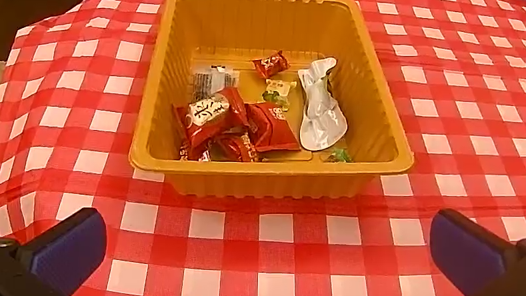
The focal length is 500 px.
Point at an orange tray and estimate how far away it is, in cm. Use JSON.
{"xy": [217, 26], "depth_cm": 57.5}
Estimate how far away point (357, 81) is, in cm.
49.7
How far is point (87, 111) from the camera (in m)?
0.483
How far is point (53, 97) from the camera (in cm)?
49.6
